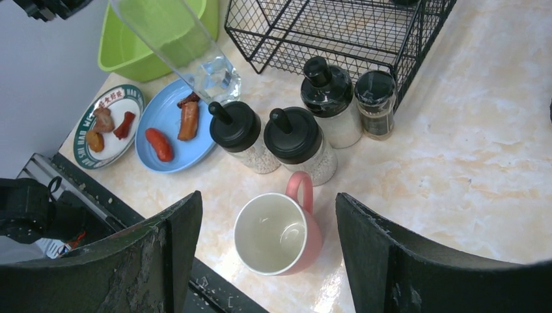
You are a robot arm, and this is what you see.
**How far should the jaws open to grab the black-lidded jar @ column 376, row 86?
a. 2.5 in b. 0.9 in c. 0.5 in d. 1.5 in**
d

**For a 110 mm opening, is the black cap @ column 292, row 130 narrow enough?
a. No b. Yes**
b

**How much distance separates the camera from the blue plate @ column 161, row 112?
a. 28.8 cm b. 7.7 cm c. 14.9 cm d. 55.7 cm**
d

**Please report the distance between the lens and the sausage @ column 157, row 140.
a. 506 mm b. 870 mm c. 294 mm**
a

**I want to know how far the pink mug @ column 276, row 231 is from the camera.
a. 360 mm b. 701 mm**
a

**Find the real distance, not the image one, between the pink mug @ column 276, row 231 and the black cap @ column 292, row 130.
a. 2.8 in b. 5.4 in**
b

